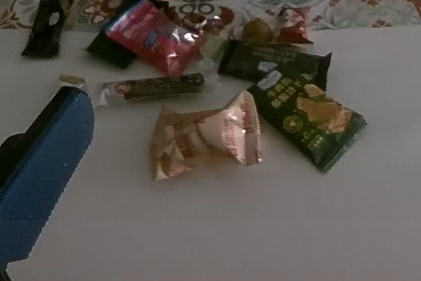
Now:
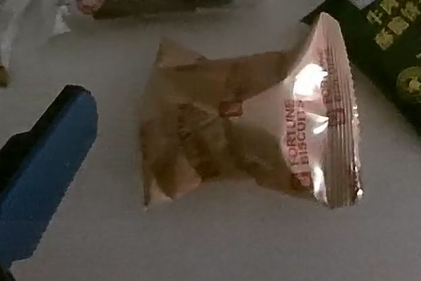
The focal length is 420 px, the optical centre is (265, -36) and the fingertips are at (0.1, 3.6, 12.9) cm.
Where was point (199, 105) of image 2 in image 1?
[184, 122]
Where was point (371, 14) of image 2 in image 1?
[269, 92]
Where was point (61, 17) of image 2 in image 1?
[104, 96]
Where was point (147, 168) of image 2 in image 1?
[155, 162]
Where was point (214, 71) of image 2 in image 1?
[190, 114]
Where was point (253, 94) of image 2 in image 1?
[209, 116]
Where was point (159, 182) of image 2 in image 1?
[162, 166]
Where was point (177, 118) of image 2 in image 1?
[174, 129]
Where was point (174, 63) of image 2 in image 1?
[169, 114]
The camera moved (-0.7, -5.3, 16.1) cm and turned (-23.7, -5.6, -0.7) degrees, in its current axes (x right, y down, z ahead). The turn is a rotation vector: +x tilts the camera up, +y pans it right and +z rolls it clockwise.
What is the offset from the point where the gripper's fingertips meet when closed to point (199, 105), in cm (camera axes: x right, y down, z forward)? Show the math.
Same point in image 1: (184, 122)
Lens distortion: too large to triangulate
Depth ≈ 12.2 cm
Right of the camera ≈ -2.0 cm
Down from the camera ≈ 4.3 cm
Offset = (right, down, depth) - fingertips = (-2.0, 4.3, 12.2) - (0.1, 3.6, 12.9) = (-2.1, 0.7, -0.7) cm
Would closing now pinch that exact spot? maybe
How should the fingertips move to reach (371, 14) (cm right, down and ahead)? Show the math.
Same point in image 1: (269, 92)
Lens distortion: small
Corrected for the turn = (269, 92) rotated by (23.7, 5.6, 0.7) degrees = (309, -85)
Shift in y = -85 - 14 = -99 px
Pixels from centre = -85 - (-36) = -49 px
Depth = (focal length × move down - pixels from centre × move ahead) / shift = (420 × (-5.3) - (-49) × 16.1) / (-99) = (-2226 - (-788.9)) / (-99) = -1437.1 / (-99) = 14.5 cm
Right of the camera ≈ 3.8 cm
Down from the camera ≈ 1.8 cm
Offset = (right, down, depth) - fingertips = (3.8, 1.8, 14.5) - (0.1, 3.6, 12.9) = (3.7, -1.8, 1.6) cm
Would closing now pinch that exact spot? no
